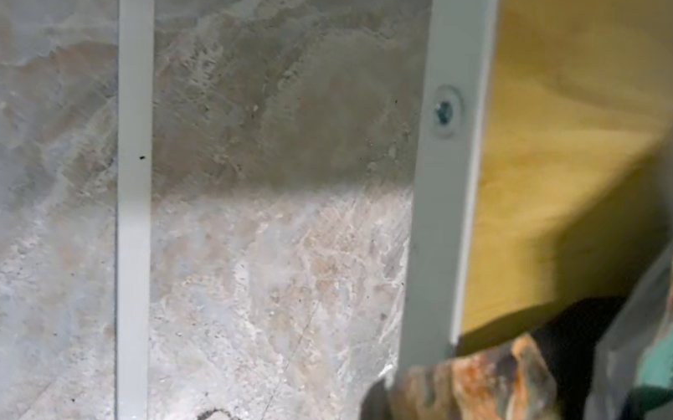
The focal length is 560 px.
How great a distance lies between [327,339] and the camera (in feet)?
0.978

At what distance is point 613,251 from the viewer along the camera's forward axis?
0.126 meters

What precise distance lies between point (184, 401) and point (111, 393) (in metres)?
0.032

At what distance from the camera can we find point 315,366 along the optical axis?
0.972 ft

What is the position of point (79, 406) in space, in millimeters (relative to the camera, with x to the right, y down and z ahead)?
(-95, 69, 225)

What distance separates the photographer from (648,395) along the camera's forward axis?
12.3 centimetres

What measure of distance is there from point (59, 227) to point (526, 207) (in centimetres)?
17.0

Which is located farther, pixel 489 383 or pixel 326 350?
pixel 326 350

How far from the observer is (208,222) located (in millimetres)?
243

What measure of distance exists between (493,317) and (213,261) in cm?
17.0

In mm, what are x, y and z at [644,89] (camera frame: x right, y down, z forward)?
(72, -26, 122)

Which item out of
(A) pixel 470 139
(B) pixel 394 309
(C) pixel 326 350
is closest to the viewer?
(A) pixel 470 139

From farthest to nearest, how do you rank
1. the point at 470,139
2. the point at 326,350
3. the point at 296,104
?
the point at 326,350 → the point at 296,104 → the point at 470,139

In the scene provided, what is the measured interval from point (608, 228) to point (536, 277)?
0.030m

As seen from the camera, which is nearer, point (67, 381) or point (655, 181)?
point (655, 181)

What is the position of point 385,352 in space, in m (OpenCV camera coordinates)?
(0.030, 0.078, 0.328)

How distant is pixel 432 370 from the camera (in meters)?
0.088

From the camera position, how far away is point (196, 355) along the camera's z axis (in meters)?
0.252

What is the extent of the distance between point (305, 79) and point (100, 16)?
8.8 centimetres

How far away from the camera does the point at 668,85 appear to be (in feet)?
0.425

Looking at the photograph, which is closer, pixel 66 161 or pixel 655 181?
pixel 655 181

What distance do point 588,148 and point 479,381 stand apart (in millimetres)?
51

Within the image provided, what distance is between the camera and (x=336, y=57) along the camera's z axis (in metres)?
0.268
